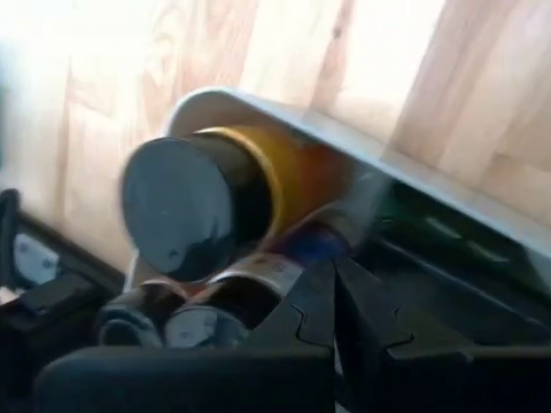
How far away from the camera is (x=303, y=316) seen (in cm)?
6.7

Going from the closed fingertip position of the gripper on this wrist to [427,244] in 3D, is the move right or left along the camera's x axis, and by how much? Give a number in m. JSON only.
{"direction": "right", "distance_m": 0.056}

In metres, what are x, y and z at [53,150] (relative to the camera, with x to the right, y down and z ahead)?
(-0.181, -0.045, 0.310)

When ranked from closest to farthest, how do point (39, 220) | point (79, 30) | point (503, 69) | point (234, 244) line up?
1. point (234, 244)
2. point (503, 69)
3. point (79, 30)
4. point (39, 220)

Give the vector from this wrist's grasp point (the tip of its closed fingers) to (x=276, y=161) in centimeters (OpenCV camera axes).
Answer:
(-1.5, -3.5, 1.6)

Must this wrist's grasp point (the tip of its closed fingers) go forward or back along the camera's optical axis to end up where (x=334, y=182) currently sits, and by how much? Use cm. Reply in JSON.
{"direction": "forward", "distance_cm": 6.2}

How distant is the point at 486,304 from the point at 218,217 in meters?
0.12

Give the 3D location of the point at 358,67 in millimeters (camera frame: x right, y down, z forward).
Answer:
(42, -70, 186)

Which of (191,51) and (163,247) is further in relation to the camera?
(191,51)

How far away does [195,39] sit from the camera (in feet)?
0.74

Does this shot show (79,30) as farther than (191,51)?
Yes

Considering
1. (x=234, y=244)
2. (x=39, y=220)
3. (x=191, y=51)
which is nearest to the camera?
(x=234, y=244)

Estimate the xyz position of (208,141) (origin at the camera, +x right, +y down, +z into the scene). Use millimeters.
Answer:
(-20, -19, 111)

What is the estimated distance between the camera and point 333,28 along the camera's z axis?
0.19 meters

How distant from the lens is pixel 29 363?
0.797ft

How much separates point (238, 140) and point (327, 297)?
6.4 centimetres

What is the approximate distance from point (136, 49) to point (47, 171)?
0.14m

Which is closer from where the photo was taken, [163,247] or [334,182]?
[163,247]

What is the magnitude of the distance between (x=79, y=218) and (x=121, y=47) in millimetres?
144

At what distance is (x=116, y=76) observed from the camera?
261 mm

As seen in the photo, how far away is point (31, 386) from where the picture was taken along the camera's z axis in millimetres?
239

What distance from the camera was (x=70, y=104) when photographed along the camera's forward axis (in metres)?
0.29

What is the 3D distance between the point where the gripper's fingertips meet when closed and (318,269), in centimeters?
1.8

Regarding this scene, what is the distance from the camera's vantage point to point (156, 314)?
136 millimetres

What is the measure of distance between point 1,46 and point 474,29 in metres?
0.35

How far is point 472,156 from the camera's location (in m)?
0.17

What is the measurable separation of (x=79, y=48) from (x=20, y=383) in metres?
0.22
